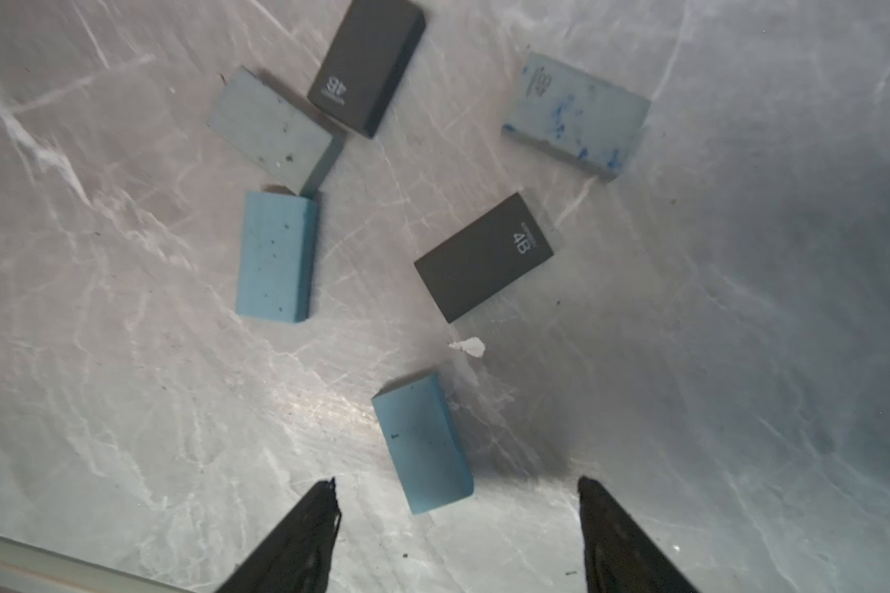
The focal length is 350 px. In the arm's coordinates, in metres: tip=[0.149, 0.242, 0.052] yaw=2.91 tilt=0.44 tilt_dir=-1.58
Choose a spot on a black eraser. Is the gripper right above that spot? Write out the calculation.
Black eraser: pixel (380, 31)
Where the gripper would land: (469, 436)
Error right in the image ≈ -0.032 m
Error up in the image ≈ 0.139 m
Image right, in the arm's axes = (cos(yaw), sin(yaw)) = (cos(2.91), sin(2.91)) = (-0.973, 0.230)
Image up, in the arm's axes = (-sin(yaw), cos(yaw)) = (-0.230, -0.973)
Move = error right * image right + error up * image up = -0.032 * (-0.973, 0.230) + 0.139 * (-0.230, -0.973) = (-0.001, -0.143) m
Target = tip + move = (0.149, 0.242) + (-0.001, -0.143) = (0.148, 0.099) m
Distance to move = sqrt((-0.001)^2 + (-0.143)^2) = 0.143 m
Lined up (within 0.02 m)? 0.143 >= 0.02, so no
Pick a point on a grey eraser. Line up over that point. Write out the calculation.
Grey eraser: pixel (573, 114)
Where the gripper would land: (469, 436)
Error right in the image ≈ 0.035 m
Error up in the image ≈ 0.110 m
Image right, in the arm's axes = (cos(yaw), sin(yaw)) = (cos(2.91), sin(2.91)) = (-0.973, 0.230)
Image up, in the arm's axes = (-sin(yaw), cos(yaw)) = (-0.230, -0.973)
Move = error right * image right + error up * image up = 0.035 * (-0.973, 0.230) + 0.110 * (-0.230, -0.973) = (-0.059, -0.099) m
Target = tip + move = (0.149, 0.242) + (-0.059, -0.099) = (0.090, 0.143) m
Distance to move = sqrt((-0.059)^2 + (-0.099)^2) = 0.115 m
Lined up before moving (within 0.02 m)? 0.115 >= 0.02, so no
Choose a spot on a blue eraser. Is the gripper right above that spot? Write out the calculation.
Blue eraser: pixel (411, 407)
Where the gripper would land: (469, 436)
Error right in the image ≈ -0.022 m
Error up in the image ≈ 0.013 m
Image right, in the arm's axes = (cos(yaw), sin(yaw)) = (cos(2.91), sin(2.91)) = (-0.973, 0.230)
Image up, in the arm's axes = (-sin(yaw), cos(yaw)) = (-0.230, -0.973)
Move = error right * image right + error up * image up = -0.022 * (-0.973, 0.230) + 0.013 * (-0.230, -0.973) = (0.018, -0.018) m
Target = tip + move = (0.149, 0.242) + (0.018, -0.018) = (0.167, 0.224) m
Distance to move = sqrt(0.018^2 + (-0.018)^2) = 0.025 m
Lined up (within 0.02 m)? 0.025 >= 0.02, so no
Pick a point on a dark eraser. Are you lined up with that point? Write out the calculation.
Dark eraser: pixel (500, 246)
Where the gripper would land: (469, 436)
Error right in the image ≈ 0.011 m
Error up in the image ≈ 0.068 m
Image right, in the arm's axes = (cos(yaw), sin(yaw)) = (cos(2.91), sin(2.91)) = (-0.973, 0.230)
Image up, in the arm's axes = (-sin(yaw), cos(yaw)) = (-0.230, -0.973)
Move = error right * image right + error up * image up = 0.011 * (-0.973, 0.230) + 0.068 * (-0.230, -0.973) = (-0.026, -0.064) m
Target = tip + move = (0.149, 0.242) + (-0.026, -0.064) = (0.123, 0.178) m
Distance to move = sqrt((-0.026)^2 + (-0.064)^2) = 0.069 m
Lined up (within 0.02 m)? 0.069 >= 0.02, so no
